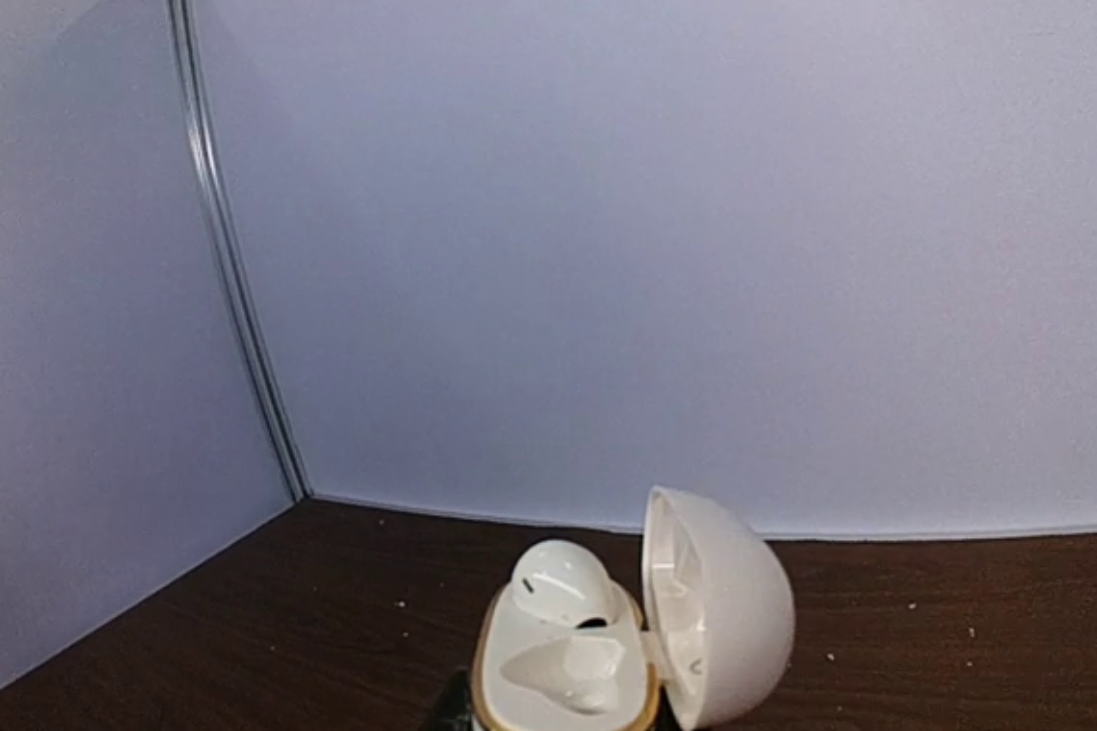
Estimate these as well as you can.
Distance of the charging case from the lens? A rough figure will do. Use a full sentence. From where the picture was taken, the charging case is about 7 cm away.
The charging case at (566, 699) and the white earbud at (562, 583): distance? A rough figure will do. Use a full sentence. As the crow flies, the charging case at (566, 699) to the white earbud at (562, 583) is 2 cm.
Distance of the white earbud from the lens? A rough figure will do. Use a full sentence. The picture puts the white earbud at a depth of 9 cm.
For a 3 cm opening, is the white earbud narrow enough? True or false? true
